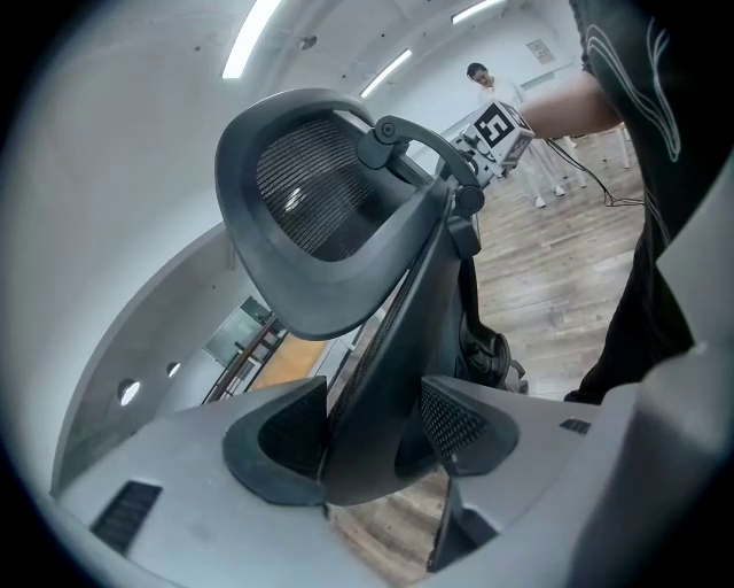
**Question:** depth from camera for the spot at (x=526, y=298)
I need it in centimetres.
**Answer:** 98.5 centimetres

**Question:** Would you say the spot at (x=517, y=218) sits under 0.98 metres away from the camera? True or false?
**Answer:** false

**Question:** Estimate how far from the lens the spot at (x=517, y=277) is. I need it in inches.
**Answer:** 45.4 inches

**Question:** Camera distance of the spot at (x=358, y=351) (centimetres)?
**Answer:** 202.6 centimetres

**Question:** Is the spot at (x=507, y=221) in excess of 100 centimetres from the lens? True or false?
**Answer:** true

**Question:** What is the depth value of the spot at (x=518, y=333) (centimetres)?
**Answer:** 88.8 centimetres

